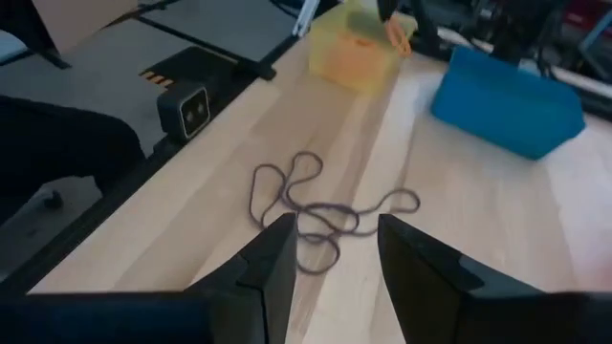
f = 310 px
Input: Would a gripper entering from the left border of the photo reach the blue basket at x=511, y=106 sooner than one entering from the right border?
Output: no
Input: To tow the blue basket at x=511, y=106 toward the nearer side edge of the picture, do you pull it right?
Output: yes
